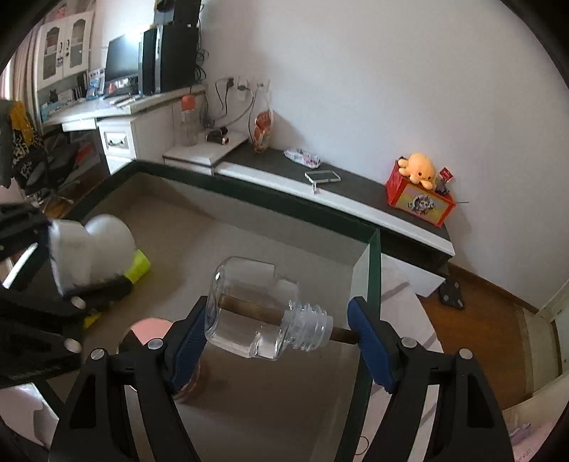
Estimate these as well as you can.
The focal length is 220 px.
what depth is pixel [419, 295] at Somewhere near 107.3 cm.
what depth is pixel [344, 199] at Somewhere near 86.9 cm.
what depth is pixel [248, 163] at Somewhere near 95.2 cm.
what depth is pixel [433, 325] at Somewhere near 95.7 cm.
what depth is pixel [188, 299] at Somewhere near 16.2 cm.
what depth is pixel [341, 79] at Somewhere near 76.7 cm.
